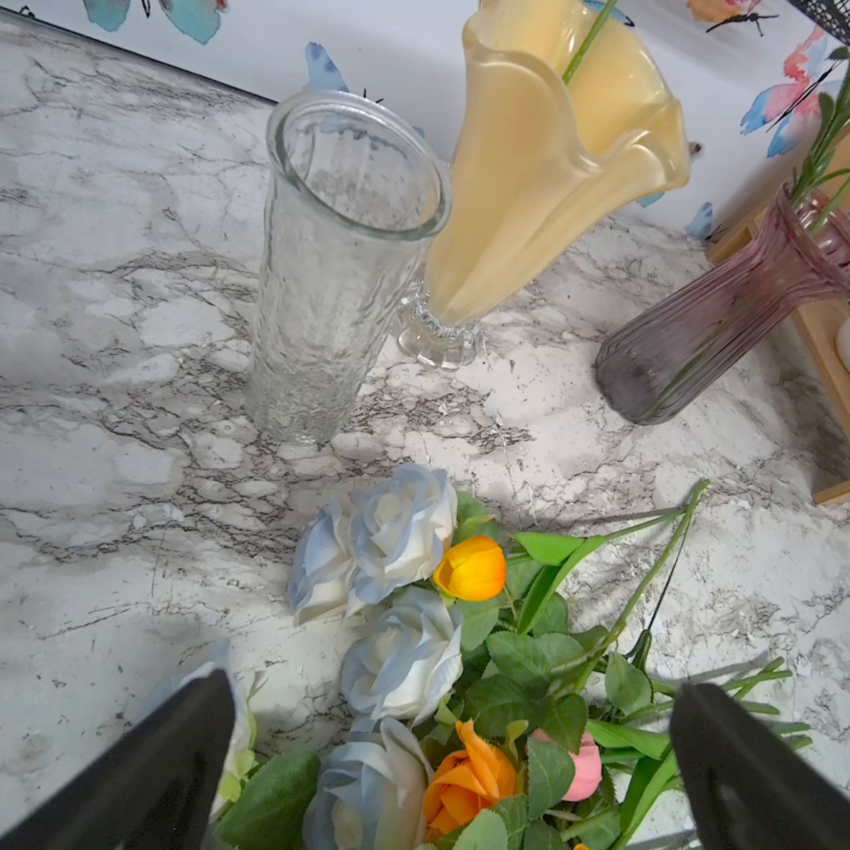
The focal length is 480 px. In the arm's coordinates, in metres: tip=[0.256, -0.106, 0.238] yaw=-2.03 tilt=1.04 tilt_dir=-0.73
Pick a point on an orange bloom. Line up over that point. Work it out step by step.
Orange bloom: at (469, 574)
Going straight down, the gripper lands at: (288, 715)
Offset right in the picture ≈ 0.068 m
Offset up in the picture ≈ 0.059 m
Picture right, in the arm's axes = (cos(yaw), sin(yaw)) = (cos(-2.03), sin(-2.03)) = (-0.443, -0.896)
Picture up, in the arm's axes = (-sin(yaw), cos(yaw)) = (0.896, -0.443)
Move = offset right * picture right + offset up * picture up = 0.068 * (-0.443, -0.896) + 0.059 * (0.896, -0.443) = (0.023, -0.087) m
Goal = tip + move = (0.256, -0.106) + (0.023, -0.087) = (0.279, -0.193) m
Distance to move = sqrt(0.023^2 + (-0.087)^2) = 0.090 m
Lined up to begin with (within 0.02 m)? 0.090 >= 0.02, so no
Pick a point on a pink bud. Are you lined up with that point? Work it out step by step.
Pink bud: at (588, 759)
Going straight down, the gripper lands at: (288, 715)
Offset right in the picture ≈ 0.140 m
Offset up in the picture ≈ -0.019 m
Picture right, in the arm's axes = (cos(yaw), sin(yaw)) = (cos(-2.03), sin(-2.03)) = (-0.443, -0.896)
Picture up, in the arm's axes = (-sin(yaw), cos(yaw)) = (0.896, -0.443)
Move = offset right * picture right + offset up * picture up = 0.140 * (-0.443, -0.896) + (-0.019) * (0.896, -0.443) = (-0.079, -0.117) m
Goal = tip + move = (0.256, -0.106) + (-0.079, -0.117) = (0.177, -0.223) m
Distance to move = sqrt((-0.079)^2 + (-0.117)^2) = 0.141 m
Lined up (within 0.02 m)? 0.141 >= 0.02, so no
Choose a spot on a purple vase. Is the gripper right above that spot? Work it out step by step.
Purple vase: at (659, 361)
Going straight down, the gripper lands at: (288, 715)
Offset right in the picture ≈ 0.265 m
Offset up in the picture ≈ 0.257 m
Picture right, in the arm's axes = (cos(yaw), sin(yaw)) = (cos(-2.03), sin(-2.03)) = (-0.443, -0.896)
Picture up, in the arm's axes = (-sin(yaw), cos(yaw)) = (0.896, -0.443)
Move = offset right * picture right + offset up * picture up = 0.265 * (-0.443, -0.896) + 0.257 * (0.896, -0.443) = (0.113, -0.351) m
Goal = tip + move = (0.256, -0.106) + (0.113, -0.351) = (0.369, -0.457) m
Distance to move = sqrt(0.113^2 + (-0.351)^2) = 0.369 m
Lined up (within 0.02 m)? 0.369 >= 0.02, so no
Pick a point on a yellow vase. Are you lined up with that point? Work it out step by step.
Yellow vase: at (564, 151)
Going straight down, the gripper lands at: (288, 715)
Offset right in the picture ≈ 0.061 m
Offset up in the picture ≈ 0.217 m
Picture right, in the arm's axes = (cos(yaw), sin(yaw)) = (cos(-2.03), sin(-2.03)) = (-0.443, -0.896)
Picture up, in the arm's axes = (-sin(yaw), cos(yaw)) = (0.896, -0.443)
Move = offset right * picture right + offset up * picture up = 0.061 * (-0.443, -0.896) + 0.217 * (0.896, -0.443) = (0.167, -0.151) m
Goal = tip + move = (0.256, -0.106) + (0.167, -0.151) = (0.423, -0.257) m
Distance to move = sqrt(0.167^2 + (-0.151)^2) = 0.225 m
Lined up (within 0.02 m)? 0.225 >= 0.02, so no
